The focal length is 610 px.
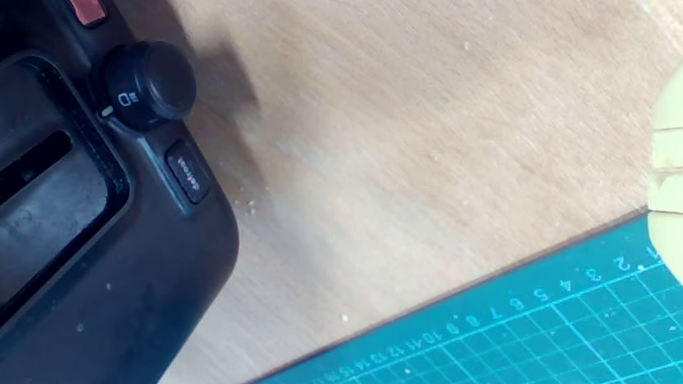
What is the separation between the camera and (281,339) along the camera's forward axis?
41.8 centimetres

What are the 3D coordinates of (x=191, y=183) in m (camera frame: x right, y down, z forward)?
(-0.071, -0.004, 0.294)

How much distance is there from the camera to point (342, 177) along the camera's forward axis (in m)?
0.326

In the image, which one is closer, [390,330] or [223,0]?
[223,0]

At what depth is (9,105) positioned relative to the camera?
0.721ft

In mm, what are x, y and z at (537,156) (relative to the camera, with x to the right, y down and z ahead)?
(88, -16, 285)

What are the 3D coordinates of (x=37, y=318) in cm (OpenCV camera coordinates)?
(-10.5, 4.4, 21.4)

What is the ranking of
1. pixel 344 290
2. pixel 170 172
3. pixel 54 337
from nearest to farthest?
pixel 54 337 → pixel 170 172 → pixel 344 290

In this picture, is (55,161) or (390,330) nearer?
(55,161)

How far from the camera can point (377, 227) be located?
0.337 metres

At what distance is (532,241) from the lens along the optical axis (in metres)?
0.310

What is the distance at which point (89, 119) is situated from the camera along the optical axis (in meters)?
0.247

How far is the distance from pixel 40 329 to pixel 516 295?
0.226 m

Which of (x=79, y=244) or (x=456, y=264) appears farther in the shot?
(x=456, y=264)

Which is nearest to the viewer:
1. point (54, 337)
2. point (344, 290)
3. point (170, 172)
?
point (54, 337)

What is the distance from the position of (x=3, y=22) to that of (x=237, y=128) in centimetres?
13.2

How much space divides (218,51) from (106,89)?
72 millimetres

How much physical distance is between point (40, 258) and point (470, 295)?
0.709 ft

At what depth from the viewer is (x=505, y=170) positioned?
0.293 meters

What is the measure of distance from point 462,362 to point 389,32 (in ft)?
0.656

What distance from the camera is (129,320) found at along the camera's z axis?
25.2 cm

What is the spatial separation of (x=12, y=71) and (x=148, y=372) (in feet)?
0.431

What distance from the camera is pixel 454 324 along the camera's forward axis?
1.162 ft
